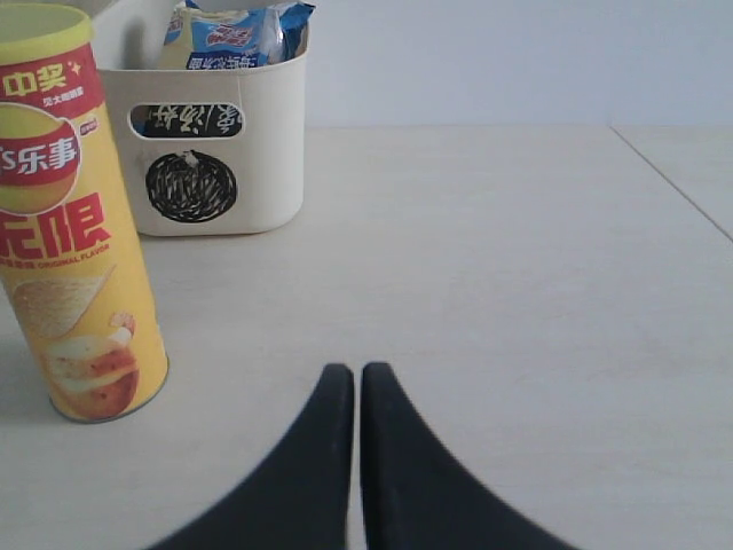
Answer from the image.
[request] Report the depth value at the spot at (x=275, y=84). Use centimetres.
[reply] 39.7
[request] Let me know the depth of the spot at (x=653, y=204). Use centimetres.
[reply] 52.8
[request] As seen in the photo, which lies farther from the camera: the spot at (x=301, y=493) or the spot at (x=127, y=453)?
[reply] spot at (x=127, y=453)
